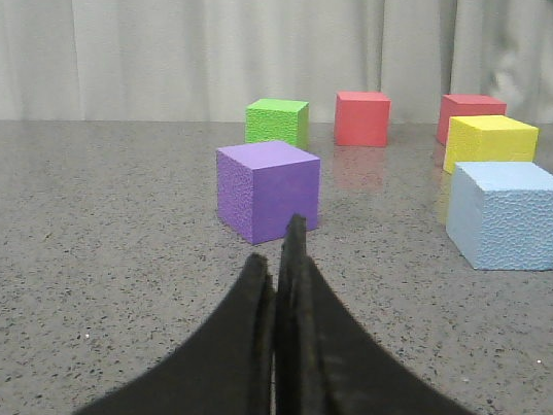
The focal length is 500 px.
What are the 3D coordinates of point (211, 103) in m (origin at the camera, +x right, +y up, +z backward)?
(-0.096, 0.154, -0.744)

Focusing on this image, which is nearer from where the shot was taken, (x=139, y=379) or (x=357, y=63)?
(x=139, y=379)

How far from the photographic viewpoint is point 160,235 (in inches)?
15.23

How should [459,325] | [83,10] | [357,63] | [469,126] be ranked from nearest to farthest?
[459,325]
[469,126]
[83,10]
[357,63]

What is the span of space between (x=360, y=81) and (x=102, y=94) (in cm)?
37.8

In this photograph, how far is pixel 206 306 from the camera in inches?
11.85

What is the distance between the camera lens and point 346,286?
323 mm

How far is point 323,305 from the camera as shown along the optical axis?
0.09 meters

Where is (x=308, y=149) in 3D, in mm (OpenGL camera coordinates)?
(40, 72, -622)

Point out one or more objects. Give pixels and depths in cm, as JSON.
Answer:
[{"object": "purple cube", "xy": [269, 191], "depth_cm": 36.5}]

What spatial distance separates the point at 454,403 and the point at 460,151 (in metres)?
0.49

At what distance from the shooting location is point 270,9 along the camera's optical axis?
69.6 cm

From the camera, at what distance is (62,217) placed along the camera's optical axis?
1.365 ft

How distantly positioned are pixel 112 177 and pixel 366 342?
46.8 cm

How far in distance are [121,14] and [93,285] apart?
490 mm

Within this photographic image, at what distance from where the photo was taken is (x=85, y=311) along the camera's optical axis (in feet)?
0.97

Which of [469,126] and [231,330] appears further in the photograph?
[469,126]

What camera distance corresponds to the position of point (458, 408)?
0.06 metres
